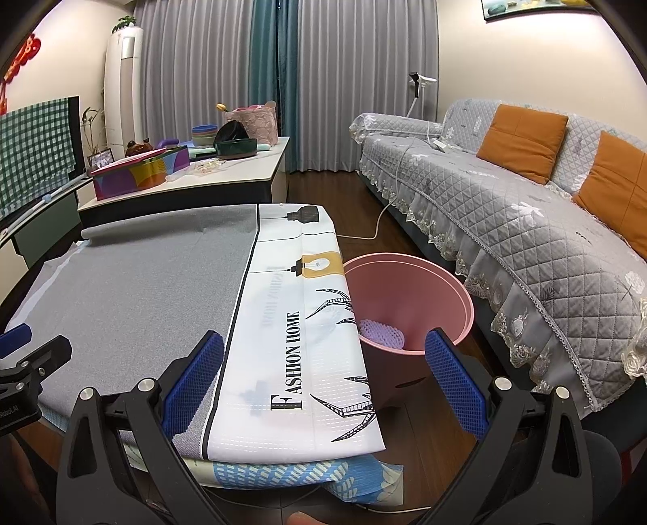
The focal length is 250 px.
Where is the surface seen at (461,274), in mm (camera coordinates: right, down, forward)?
(400, 28, 643)

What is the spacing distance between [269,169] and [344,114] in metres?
1.853

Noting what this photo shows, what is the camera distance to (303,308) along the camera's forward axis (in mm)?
296

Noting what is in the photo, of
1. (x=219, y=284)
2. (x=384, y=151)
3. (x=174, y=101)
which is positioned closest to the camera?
(x=219, y=284)

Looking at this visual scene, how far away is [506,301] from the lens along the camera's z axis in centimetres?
44.1

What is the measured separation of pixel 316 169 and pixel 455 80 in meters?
1.602

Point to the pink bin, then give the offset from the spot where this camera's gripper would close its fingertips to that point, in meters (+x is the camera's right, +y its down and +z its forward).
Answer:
(409, 299), offset (0.184, 0.038, 0.384)

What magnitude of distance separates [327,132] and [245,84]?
0.902 m

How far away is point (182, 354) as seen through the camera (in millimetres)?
235

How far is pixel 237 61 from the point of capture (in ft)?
5.131

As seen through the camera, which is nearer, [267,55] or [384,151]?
[384,151]

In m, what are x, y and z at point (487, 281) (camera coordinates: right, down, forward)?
(0.422, 0.043, 0.539)

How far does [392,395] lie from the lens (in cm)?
40.2

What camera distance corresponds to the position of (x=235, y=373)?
222mm

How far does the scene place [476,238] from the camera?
0.565 meters

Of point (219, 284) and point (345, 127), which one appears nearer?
point (219, 284)

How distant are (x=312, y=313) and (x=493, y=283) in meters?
0.496

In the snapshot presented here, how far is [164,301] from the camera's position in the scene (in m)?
0.307
